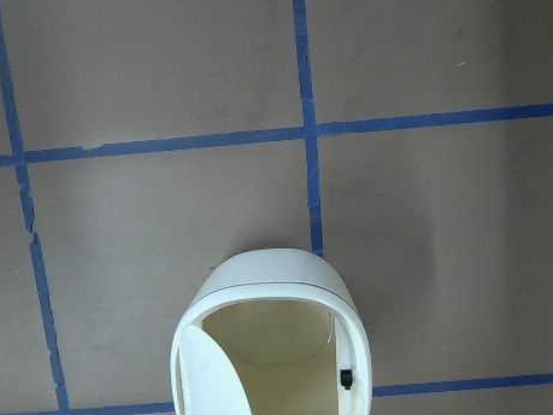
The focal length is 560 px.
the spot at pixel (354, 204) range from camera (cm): 47
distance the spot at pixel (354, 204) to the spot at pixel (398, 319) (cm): 11
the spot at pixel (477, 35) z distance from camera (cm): 44
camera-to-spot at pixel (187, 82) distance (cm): 46
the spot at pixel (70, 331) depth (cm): 50
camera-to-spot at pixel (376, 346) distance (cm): 49
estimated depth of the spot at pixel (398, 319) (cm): 49
